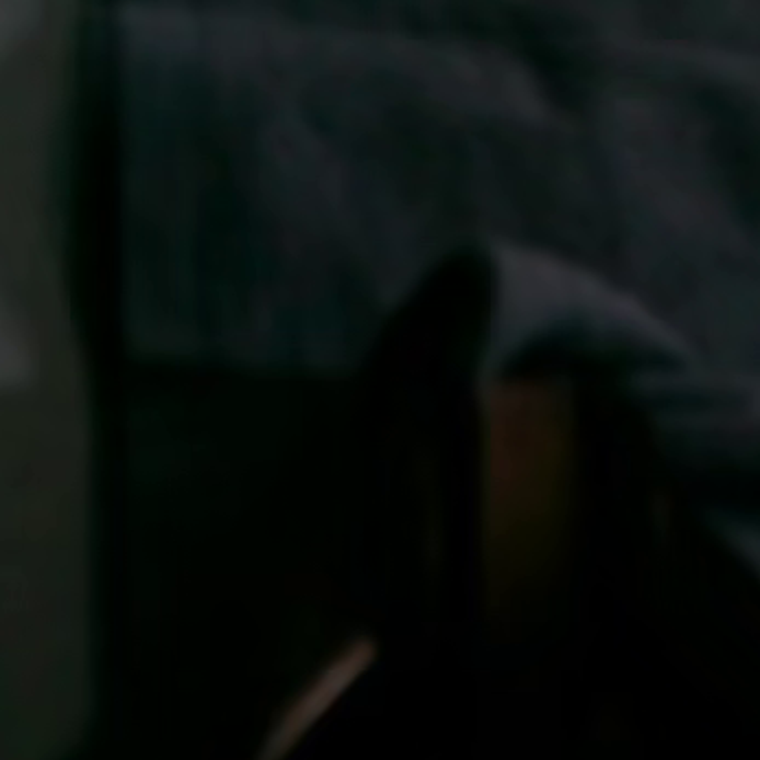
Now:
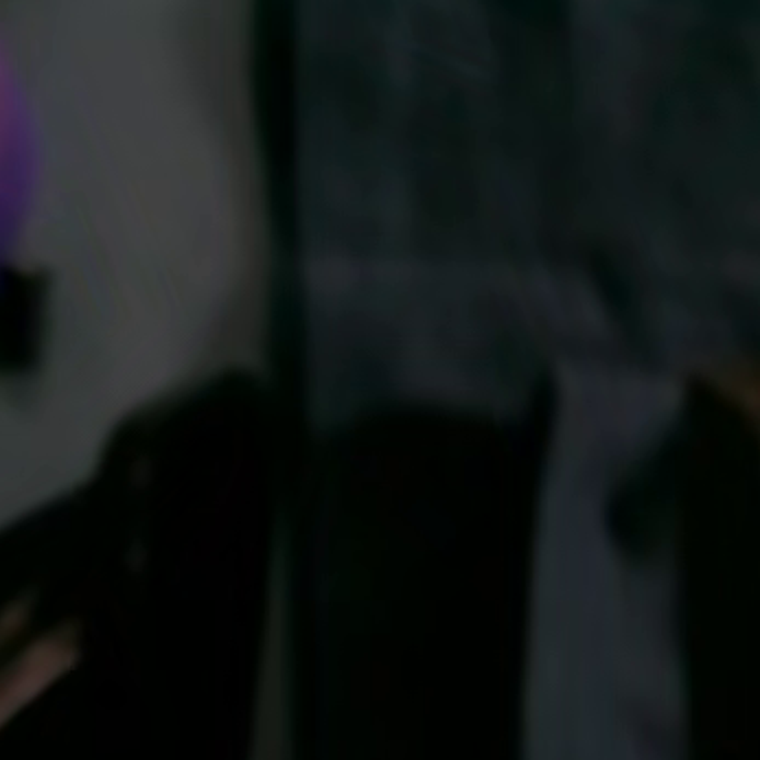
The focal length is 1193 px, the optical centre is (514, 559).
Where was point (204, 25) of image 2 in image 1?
out of view
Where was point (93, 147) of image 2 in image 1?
out of view
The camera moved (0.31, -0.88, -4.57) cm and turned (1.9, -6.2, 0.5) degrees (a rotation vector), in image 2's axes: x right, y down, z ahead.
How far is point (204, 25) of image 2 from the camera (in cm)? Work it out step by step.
In image 1: out of view, so can't triangulate
Depth: about 18.5 cm
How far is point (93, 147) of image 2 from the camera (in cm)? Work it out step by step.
In image 1: out of view, so can't triangulate
Depth: about 18.1 cm
